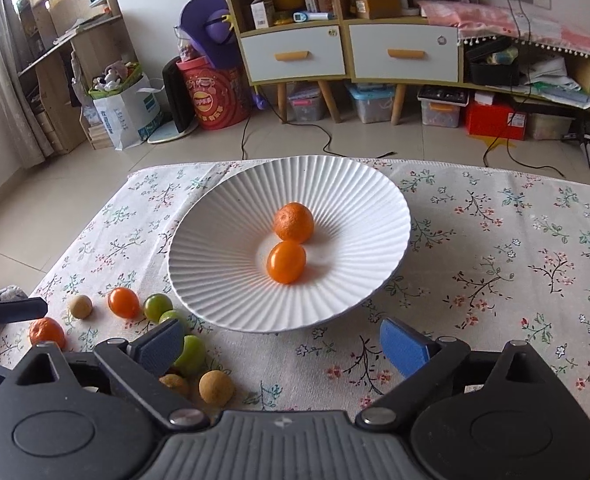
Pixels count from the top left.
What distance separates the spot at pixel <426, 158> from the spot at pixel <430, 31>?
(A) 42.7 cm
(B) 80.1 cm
(A) 42.7 cm

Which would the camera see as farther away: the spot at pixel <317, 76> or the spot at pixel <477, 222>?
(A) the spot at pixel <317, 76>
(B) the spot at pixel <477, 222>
(A) the spot at pixel <317, 76>

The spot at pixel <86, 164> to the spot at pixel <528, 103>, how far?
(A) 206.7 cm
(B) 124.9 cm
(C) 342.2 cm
(A) 206.7 cm

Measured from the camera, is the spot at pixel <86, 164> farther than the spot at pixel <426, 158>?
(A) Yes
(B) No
(A) Yes

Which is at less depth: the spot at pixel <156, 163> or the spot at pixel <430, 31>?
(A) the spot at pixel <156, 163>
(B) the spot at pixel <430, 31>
(B) the spot at pixel <430, 31>

